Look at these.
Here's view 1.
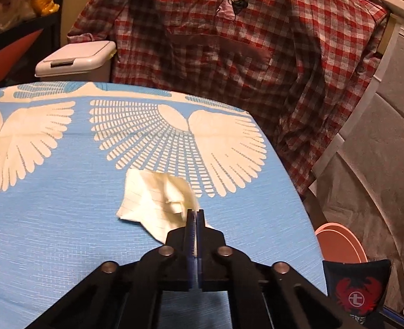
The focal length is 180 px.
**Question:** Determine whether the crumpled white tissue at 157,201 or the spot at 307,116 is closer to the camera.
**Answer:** crumpled white tissue at 157,201

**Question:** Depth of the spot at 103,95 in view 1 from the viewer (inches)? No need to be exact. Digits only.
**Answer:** 9

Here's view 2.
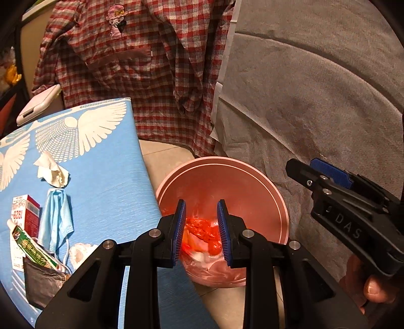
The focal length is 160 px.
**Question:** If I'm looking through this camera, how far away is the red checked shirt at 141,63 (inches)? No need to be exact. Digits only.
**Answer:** 17

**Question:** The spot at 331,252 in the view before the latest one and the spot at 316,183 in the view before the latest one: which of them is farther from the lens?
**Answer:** spot at 316,183 in the view before the latest one

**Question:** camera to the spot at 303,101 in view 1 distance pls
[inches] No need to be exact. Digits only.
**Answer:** 15

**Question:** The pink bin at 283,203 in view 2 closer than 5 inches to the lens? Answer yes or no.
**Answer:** No

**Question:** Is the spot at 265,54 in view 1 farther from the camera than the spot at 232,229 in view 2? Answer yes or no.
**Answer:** Yes

